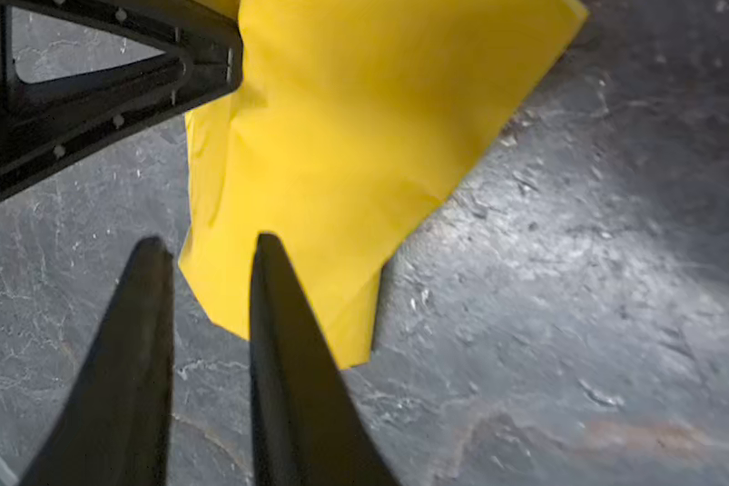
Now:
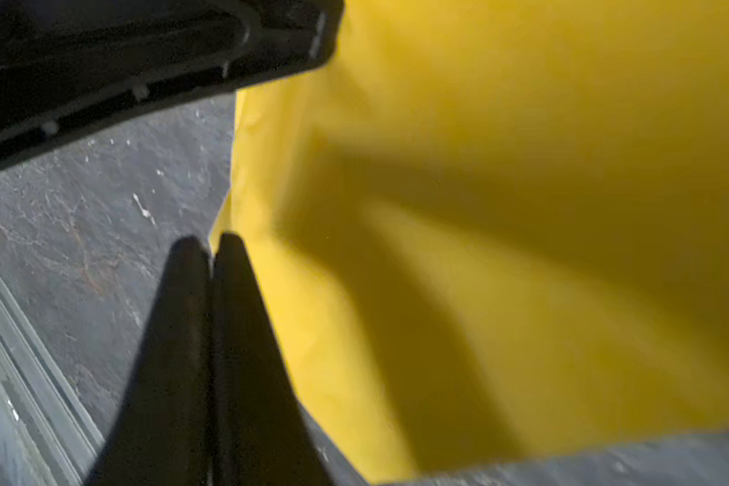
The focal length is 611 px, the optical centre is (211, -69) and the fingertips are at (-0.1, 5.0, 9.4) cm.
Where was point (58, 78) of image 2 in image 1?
[60, 121]
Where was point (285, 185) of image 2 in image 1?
[223, 178]
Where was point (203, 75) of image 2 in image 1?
[160, 104]
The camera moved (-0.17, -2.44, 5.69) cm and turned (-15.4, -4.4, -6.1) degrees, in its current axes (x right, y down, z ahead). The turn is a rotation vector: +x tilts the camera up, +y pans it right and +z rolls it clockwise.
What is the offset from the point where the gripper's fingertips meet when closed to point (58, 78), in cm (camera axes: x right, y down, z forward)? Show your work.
In image 1: (60, 121)
Lens distortion: small
Corrected for the turn = (60, 121) rotated by (15.4, 4.4, 6.1) degrees = (105, -64)
Parallax in y = -64 - 78 = -142 px
Pixels from centre = -64 - (-69) = 5 px
Depth = (focal length * move down - pixels from centre * move ahead) / parallax = (611 * (-2.44) - 5 * 5.69) / (-142) = (-1490.84 - 28.45) / (-142) = -1519.29 / (-142) = 10.7 cm
Right of the camera ≈ -2.7 cm
Down from the camera ≈ 2.4 cm
From the fingertips = (right, down, depth) - fingertips = (-2.7, 2.4, 10.7) - (-0.1, 5.0, 9.4) = (-2.6, -2.6, 1.3) cm
Would closing now pinch that exact spot? no
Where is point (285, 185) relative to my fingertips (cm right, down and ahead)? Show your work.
In image 1: (223, 178)
Lens distortion: small
Corrected for the turn = (223, 178) rotated by (15.4, 4.4, 6.1) degrees = (252, 5)
Parallax in y = 5 - 185 = -180 px
Pixels from centre = 5 - (-69) = 74 px
Depth = (focal length * move down - pixels from centre * move ahead) / parallax = (611 * (-2.44) - 74 * 5.69) / (-180) = (-1490.84 - 421.06) / (-180) = -1911.9 / (-180) = 10.6 cm
Right of the camera ≈ 1.3 cm
Down from the camera ≈ 4.1 cm
From the fingertips = (right, down, depth) - fingertips = (1.3, 4.1, 10.6) - (-0.1, 5.0, 9.4) = (1.4, -0.9, 1.2) cm
Would closing now pinch that exact spot? maybe
